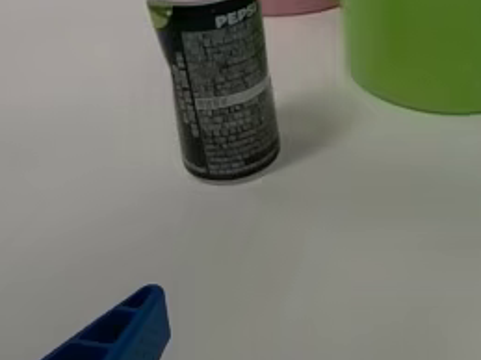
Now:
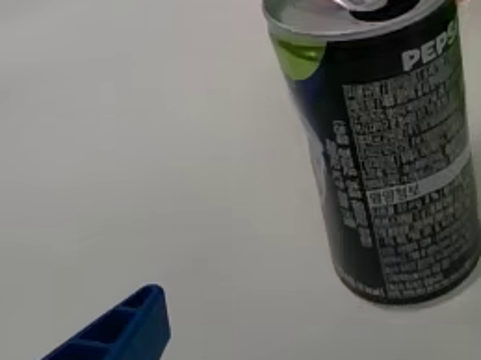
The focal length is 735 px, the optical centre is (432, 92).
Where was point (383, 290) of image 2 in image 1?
[206, 168]
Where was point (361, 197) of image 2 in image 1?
[191, 102]
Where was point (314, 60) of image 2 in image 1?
[167, 17]
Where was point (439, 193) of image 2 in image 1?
[240, 106]
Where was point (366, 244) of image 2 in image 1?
[195, 134]
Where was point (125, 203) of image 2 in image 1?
[54, 117]
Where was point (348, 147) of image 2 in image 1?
[184, 69]
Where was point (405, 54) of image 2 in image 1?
[217, 18]
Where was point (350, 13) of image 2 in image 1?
out of view
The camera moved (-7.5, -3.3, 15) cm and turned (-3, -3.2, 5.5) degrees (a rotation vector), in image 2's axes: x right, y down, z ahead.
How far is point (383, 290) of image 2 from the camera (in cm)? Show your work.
In image 1: (206, 168)
Lens distortion: small
Without the rotation = (206, 168) rotated by (3, 3.2, -5.5) degrees = (257, 147)
Disparity in y = 147 - 290 = -143 px
Pixels from centre = 147 - 92 = 55 px
Depth = (focal length · move down - pixels from centre · move ahead) / disparity = (735 · (-3.3) - 55 · 15) / (-143) = (-2425.5 - 825) / (-143) = -3250.5 / (-143) = 22.7 cm
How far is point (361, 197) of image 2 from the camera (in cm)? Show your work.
In image 1: (191, 102)
Lens distortion: small
Without the rotation = (191, 102) rotated by (3, 3.2, -5.5) degrees = (236, 84)
Disparity in x = 236 - 361 = -125 px
Pixels from centre = 236 - 432 = -196 px
Depth = (focal length · move right - pixels from centre · move ahead) / disparity = (735 · (-7.5) - (-196) · 15) / (-125) = (-5512.5 - (-2940)) / (-125) = -2572.5 / (-125) = 20.6 cm
